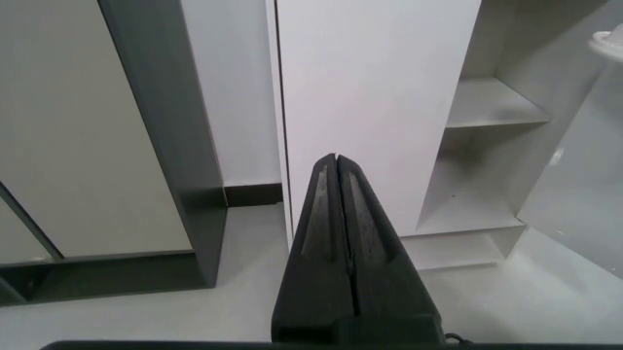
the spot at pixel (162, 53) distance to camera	48.7 centimetres
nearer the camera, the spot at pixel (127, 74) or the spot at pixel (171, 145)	the spot at pixel (127, 74)
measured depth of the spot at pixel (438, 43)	40.5 centimetres
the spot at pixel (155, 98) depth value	45.3 centimetres
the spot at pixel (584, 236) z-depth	54.5 centimetres
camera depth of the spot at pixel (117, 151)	45.7 centimetres
